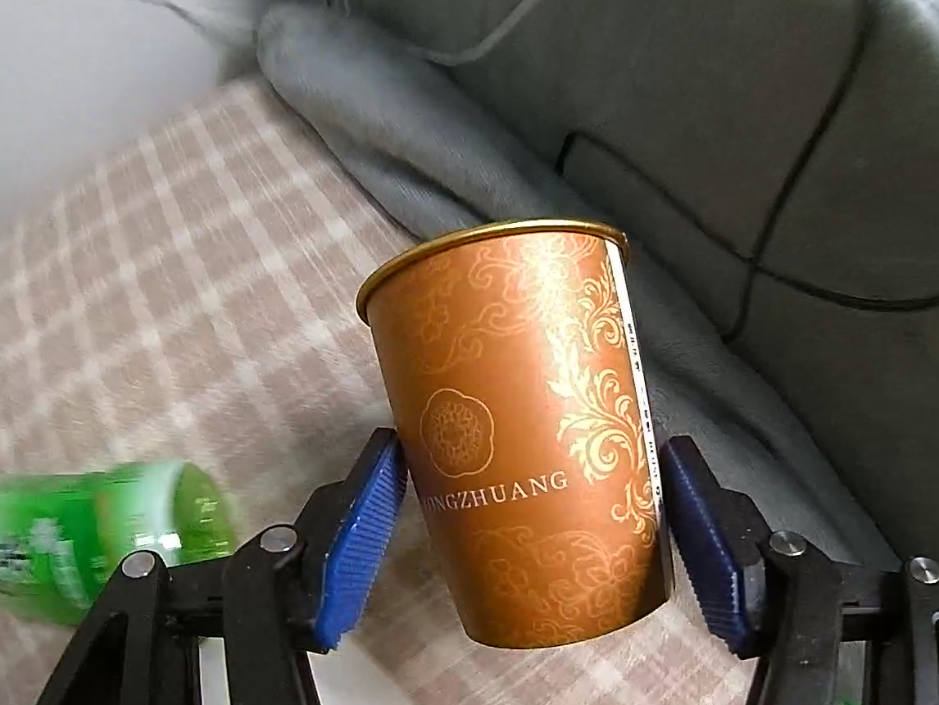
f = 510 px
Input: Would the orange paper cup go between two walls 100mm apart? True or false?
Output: true
